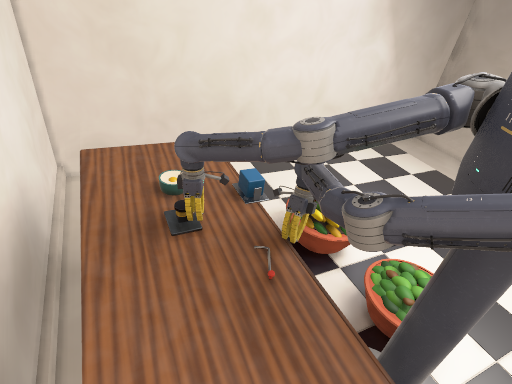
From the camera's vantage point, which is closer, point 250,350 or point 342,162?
point 250,350

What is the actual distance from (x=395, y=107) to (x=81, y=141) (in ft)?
7.689

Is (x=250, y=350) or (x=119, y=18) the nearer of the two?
(x=250, y=350)

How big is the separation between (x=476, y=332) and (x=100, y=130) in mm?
2826

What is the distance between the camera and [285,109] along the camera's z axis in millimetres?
2983

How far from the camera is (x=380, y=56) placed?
3117 millimetres

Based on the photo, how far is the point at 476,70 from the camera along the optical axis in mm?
3364

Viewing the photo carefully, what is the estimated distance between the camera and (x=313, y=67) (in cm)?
285.4

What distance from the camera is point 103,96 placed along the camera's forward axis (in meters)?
2.237

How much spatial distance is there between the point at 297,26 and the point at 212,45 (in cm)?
76.4

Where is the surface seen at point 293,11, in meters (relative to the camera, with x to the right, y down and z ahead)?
(0.306, -1.475, 2.483)

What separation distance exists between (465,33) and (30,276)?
4.474m

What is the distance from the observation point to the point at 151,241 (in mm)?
917

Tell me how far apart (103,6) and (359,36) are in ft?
7.176

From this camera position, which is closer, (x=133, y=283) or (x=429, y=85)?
(x=133, y=283)

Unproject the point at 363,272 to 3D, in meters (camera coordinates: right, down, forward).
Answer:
(0.697, 0.522, 1.969)

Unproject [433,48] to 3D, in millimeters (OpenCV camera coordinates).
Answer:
(1968, -1591, 3368)

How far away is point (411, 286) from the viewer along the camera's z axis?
1536 mm

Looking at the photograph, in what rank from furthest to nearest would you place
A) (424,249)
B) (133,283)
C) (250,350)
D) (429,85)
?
(429,85), (424,249), (133,283), (250,350)

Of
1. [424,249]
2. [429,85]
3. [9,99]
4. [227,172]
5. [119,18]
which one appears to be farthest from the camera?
[429,85]

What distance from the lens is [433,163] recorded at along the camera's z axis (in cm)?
352.7

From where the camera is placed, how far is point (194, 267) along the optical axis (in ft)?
2.804

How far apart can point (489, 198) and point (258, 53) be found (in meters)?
2.390
